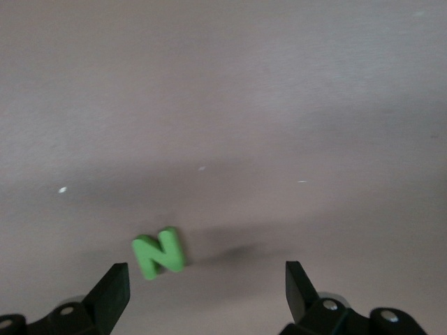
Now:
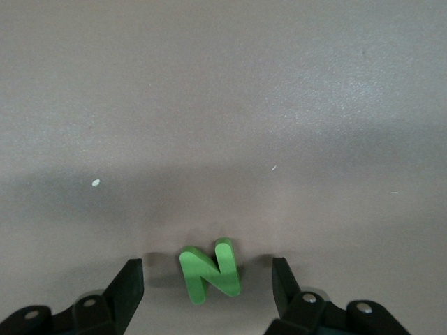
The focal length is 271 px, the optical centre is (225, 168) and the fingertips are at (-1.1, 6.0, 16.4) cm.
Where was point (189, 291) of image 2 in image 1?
[142, 270]
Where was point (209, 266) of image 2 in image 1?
[156, 250]
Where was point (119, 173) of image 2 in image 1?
[82, 180]
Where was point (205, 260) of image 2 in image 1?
[153, 245]
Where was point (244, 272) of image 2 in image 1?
[187, 252]
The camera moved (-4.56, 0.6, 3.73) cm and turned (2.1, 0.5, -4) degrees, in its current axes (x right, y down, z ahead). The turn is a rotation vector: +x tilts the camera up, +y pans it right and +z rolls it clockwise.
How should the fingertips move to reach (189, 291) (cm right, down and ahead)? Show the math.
In image 1: (142, 270)
Lens distortion: small
Corrected for the turn = (142, 270) rotated by (-2.1, -0.5, 4) degrees = (131, 276)
Parallax in x = 131 − 189 = -58 px
Pixels from centre = 131 − 225 = -94 px
Depth = (focal length × move right − pixels from centre × move ahead) / parallax = (271 × (-4.56) − (-94) × 3.73) / (-58) = (-1235.76 − (-350.62)) / (-58) = -885.14 / (-58) = 15.3 cm
Right of the camera = (x − centre x) × depth / focal length = (189 − 225) × 15.3 / 271 = -2.0 cm
Down from the camera = (y − centre y) × depth / focal length = (291 − 168) × 15.3 / 271 = 6.9 cm
Offset = (right, down, depth) − fingertips = (-2.0, 6.9, 15.3) − (-1.1, 6.0, 16.4) = (-0.9, 0.9, -1.1) cm
Would closing now pinch that exact spot? yes
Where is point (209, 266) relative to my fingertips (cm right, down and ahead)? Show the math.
In image 1: (156, 250)
Lens distortion: small
Corrected for the turn = (156, 250) rotated by (-2.1, -0.5, 4) degrees = (147, 256)
Parallax in x = 147 − 209 = -62 px
Pixels from centre = 147 − 225 = -78 px
Depth = (focal length × move right − pixels from centre × move ahead) / parallax = (271 × (-4.56) − (-78) × 3.73) / (-62) = (-1235.76 − (-290.94)) / (-62) = -944.82 / (-62) = 15.2 cm
Right of the camera = (x − centre x) × depth / focal length = (209 − 225) × 15.2 / 271 = -0.9 cm
Down from the camera = (y − centre y) × depth / focal length = (266 − 168) × 15.2 / 271 = 5.5 cm
Offset = (right, down, depth) − fingertips = (-0.9, 5.5, 15.2) − (-1.1, 6.0, 16.4) = (0.2, -0.5, -1.2) cm
Would closing now pinch that exact spot? yes
